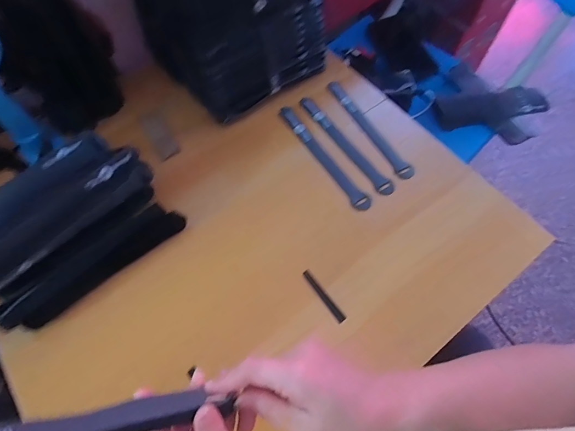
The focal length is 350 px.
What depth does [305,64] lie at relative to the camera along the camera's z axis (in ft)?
1.847

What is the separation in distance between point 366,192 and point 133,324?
34.0 cm

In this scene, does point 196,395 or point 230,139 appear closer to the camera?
point 196,395

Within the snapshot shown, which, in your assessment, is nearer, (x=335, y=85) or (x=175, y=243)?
(x=175, y=243)

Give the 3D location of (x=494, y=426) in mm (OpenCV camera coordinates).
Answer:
(165, 168, 277)

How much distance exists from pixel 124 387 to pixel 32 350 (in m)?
0.103

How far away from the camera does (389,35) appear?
3.250 ft

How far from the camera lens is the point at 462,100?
0.680 meters

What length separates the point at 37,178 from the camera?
0.413m

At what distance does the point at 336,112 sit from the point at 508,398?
1.371 ft

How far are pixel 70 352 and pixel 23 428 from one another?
8.67 inches

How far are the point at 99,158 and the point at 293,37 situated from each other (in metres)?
0.322

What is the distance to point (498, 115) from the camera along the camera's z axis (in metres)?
0.693

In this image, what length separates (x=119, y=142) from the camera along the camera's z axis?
1.684 feet

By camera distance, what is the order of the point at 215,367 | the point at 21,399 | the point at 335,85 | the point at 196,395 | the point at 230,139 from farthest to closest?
the point at 335,85 > the point at 230,139 > the point at 215,367 > the point at 21,399 > the point at 196,395

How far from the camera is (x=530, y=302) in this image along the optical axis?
0.949m

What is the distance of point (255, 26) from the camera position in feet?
1.544

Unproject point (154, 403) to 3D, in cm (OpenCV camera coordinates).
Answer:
(-9.0, 12.7, 23.9)

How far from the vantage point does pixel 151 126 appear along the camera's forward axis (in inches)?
20.99

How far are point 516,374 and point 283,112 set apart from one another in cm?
43.4

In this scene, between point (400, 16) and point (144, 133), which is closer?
point (144, 133)

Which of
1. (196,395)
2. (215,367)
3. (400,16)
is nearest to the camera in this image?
(196,395)

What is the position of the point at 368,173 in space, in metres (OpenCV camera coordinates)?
(0.114, -0.060, 0.487)
